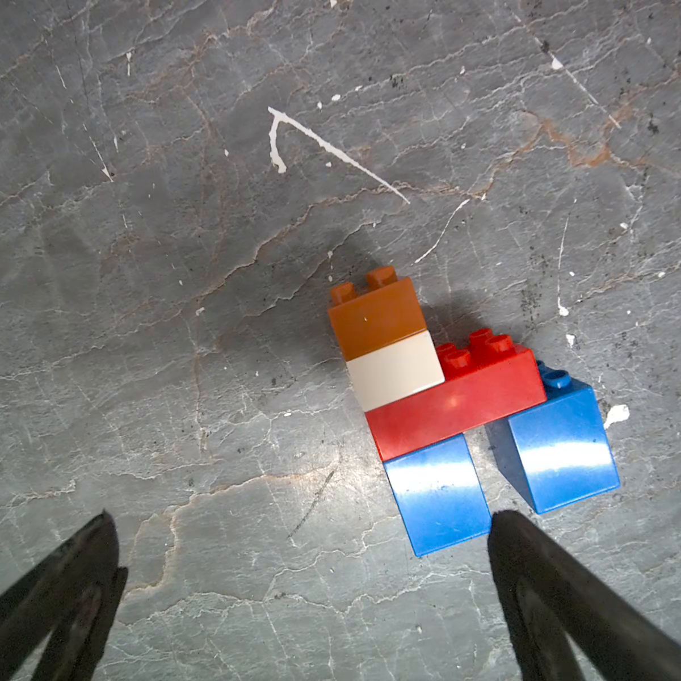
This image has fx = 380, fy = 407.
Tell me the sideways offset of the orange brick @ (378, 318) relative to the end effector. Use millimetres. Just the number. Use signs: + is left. -25
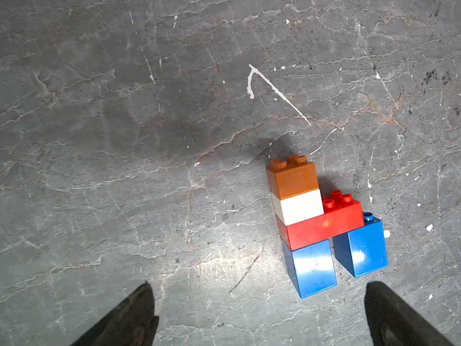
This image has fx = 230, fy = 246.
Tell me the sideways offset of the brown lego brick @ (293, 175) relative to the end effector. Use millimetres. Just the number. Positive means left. -22
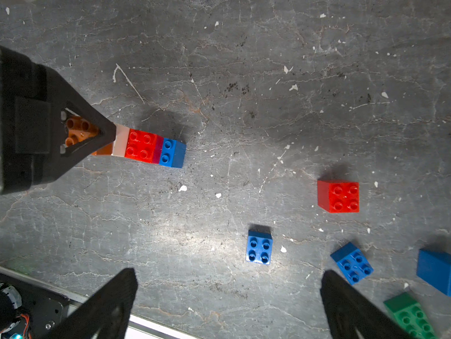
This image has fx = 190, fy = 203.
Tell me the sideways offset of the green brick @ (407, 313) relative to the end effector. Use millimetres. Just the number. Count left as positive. -211
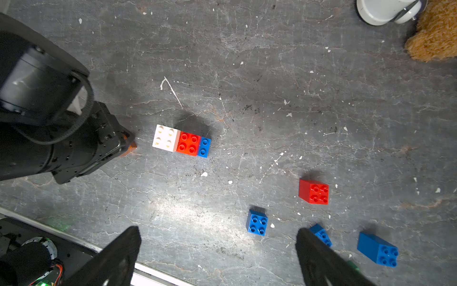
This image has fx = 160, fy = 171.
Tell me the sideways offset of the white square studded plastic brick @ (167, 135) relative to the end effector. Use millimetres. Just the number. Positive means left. 80
